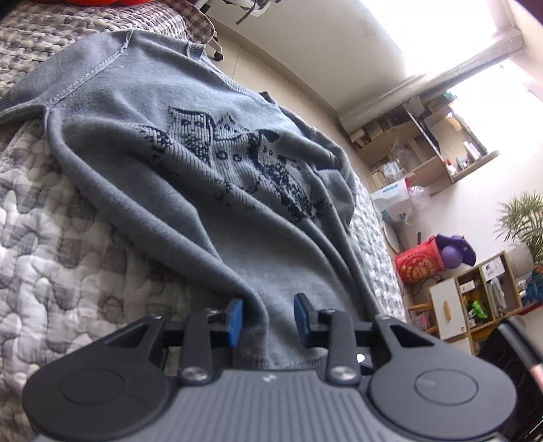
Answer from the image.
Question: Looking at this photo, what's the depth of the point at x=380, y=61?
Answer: 1.764 m.

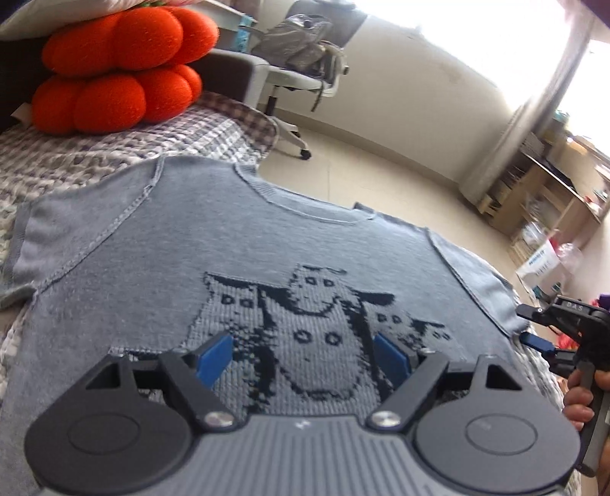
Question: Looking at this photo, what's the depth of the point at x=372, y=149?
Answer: 2.026 m.

